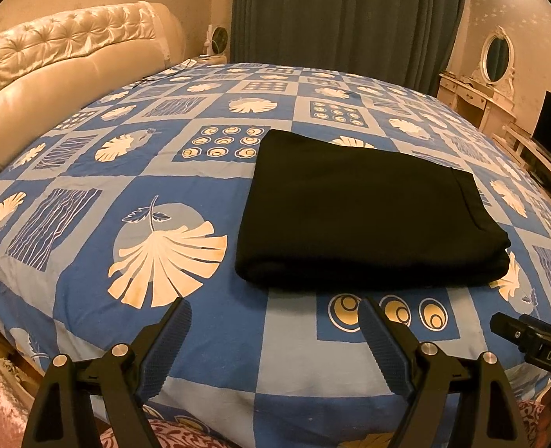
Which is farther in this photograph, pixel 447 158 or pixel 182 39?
pixel 182 39

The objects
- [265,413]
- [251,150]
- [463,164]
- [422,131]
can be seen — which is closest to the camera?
[265,413]

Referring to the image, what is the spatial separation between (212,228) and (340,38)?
3.078 metres

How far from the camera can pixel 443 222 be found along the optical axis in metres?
0.208

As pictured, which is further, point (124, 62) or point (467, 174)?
point (124, 62)

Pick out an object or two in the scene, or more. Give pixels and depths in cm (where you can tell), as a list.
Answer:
- black pants (368,213): 20.9 cm
- oval mirror (497,56)
- cream tufted headboard (58,72)
- blue patterned bedspread (125,193): 28.8 cm

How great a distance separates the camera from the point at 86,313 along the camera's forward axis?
0.158m

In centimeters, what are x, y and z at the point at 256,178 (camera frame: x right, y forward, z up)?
(-2.1, 25.6, 4.9)

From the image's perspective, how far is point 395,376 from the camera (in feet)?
0.215

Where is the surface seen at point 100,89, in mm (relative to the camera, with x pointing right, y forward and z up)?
(-821, 772, 650)

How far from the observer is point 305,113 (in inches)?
21.27

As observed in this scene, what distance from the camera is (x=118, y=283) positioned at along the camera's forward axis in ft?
0.607

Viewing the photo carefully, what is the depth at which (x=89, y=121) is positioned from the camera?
1.866ft

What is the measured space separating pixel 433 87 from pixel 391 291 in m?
3.435

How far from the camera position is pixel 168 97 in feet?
2.201

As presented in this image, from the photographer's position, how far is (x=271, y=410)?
12.5cm

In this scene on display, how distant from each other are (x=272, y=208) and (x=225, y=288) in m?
0.081
